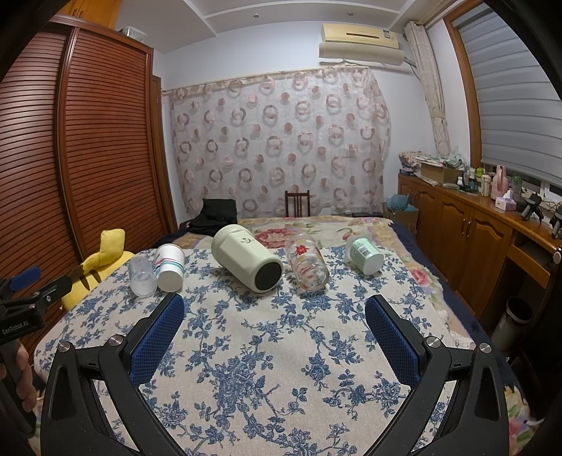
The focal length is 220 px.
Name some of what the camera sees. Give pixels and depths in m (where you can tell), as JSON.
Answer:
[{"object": "green-labelled cup", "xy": [364, 253], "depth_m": 0.371}, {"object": "clear plastic cup", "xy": [141, 275]}, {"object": "large cream mug", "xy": [247, 256], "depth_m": 0.349}, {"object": "bin", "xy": [508, 322]}, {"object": "wooden cabinet", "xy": [474, 228]}, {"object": "white striped paper cup", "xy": [170, 268], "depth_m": 0.359}]

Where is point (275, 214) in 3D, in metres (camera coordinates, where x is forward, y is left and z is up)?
(2.282, -0.003, 0.193)

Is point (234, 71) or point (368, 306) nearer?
point (368, 306)

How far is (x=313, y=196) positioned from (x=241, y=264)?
6.343 ft

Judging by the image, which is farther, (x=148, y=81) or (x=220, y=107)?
(x=220, y=107)

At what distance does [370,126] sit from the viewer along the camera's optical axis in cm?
181.6

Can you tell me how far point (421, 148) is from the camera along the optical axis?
1.82 metres

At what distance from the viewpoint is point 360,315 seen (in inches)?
11.19

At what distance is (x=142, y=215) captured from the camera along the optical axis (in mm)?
1149

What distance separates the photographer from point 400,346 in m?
0.07

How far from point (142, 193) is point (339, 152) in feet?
5.80

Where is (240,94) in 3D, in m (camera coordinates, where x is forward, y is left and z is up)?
(1.854, 0.350, 1.401)

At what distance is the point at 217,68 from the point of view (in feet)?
5.74

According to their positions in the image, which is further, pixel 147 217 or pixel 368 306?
pixel 147 217

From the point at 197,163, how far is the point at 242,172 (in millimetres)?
522

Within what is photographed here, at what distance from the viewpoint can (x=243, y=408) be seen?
16.8cm

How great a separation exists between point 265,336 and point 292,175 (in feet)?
6.56

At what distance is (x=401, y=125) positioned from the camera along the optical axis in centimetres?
177.3
